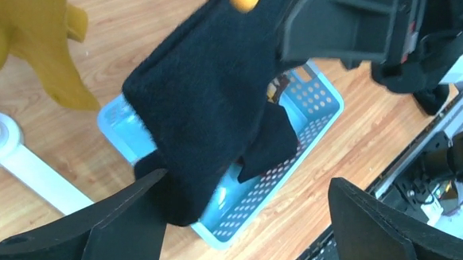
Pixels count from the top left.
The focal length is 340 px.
Figure out the distance from the fingertips to the dark sock near (x=196, y=87). 52 mm
